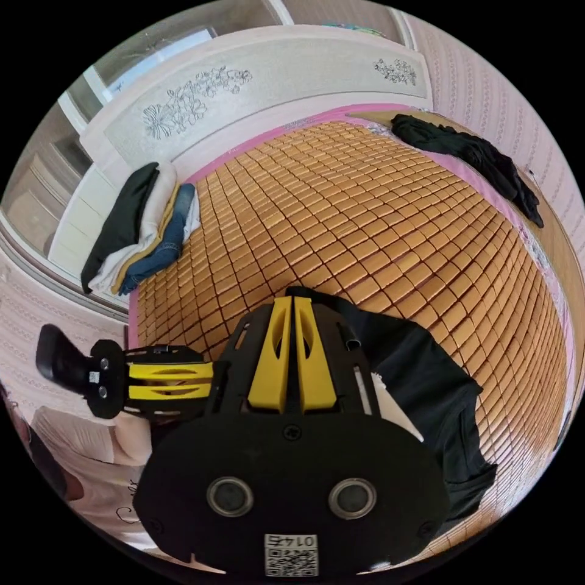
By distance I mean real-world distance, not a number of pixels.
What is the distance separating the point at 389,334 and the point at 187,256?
1.422ft

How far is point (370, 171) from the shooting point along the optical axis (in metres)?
0.32

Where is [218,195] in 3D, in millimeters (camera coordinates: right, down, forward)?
(-213, -304, 433)

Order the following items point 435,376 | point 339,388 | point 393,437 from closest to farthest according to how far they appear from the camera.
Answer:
1. point 393,437
2. point 339,388
3. point 435,376

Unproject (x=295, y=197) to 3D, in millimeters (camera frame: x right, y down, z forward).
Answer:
(11, -216, 336)

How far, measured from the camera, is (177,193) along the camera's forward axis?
38.6cm

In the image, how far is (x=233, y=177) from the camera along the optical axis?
45.4 cm

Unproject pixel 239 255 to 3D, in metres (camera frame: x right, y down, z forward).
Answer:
(-0.097, -0.082, 0.317)

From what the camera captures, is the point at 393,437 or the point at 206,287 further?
the point at 206,287

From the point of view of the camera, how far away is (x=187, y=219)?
38.3 cm

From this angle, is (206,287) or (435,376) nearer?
(435,376)

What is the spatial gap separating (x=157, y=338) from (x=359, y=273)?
417mm

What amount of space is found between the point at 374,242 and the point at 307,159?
34.7 centimetres

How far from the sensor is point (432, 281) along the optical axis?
0.20 m

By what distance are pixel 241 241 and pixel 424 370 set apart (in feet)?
1.22

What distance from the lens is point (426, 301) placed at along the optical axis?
0.645 ft

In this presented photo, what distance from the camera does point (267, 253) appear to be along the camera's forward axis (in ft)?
0.99

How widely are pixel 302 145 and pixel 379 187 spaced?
1.098 feet

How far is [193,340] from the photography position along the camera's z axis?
270 millimetres

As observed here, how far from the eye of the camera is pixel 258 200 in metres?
0.37

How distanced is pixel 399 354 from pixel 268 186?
44.8 centimetres

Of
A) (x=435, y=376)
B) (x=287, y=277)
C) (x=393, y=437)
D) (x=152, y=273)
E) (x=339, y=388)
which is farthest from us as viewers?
(x=152, y=273)

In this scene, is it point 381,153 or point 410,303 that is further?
point 381,153
